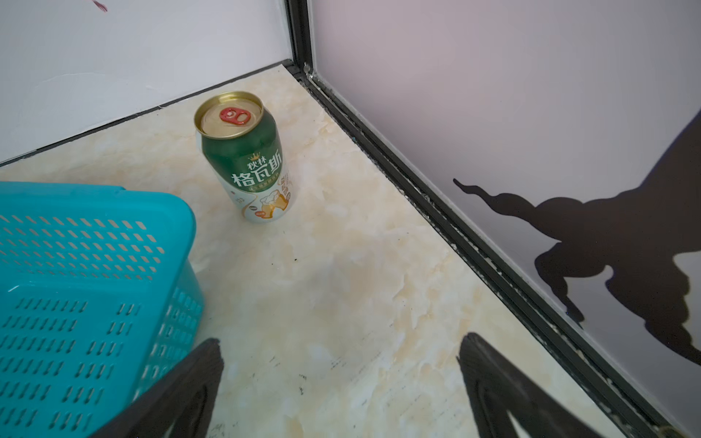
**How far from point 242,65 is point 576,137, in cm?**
Around 48.1 centimetres

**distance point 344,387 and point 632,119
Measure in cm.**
Around 26.0 centimetres

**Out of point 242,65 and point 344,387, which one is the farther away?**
Point 242,65

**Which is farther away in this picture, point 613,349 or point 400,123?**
Point 400,123

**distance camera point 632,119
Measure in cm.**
Around 15.3 centimetres

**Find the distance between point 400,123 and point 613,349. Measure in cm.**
Around 31.0 centimetres

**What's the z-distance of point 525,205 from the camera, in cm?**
Around 23.9 centimetres

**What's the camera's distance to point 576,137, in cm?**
Around 18.1 centimetres

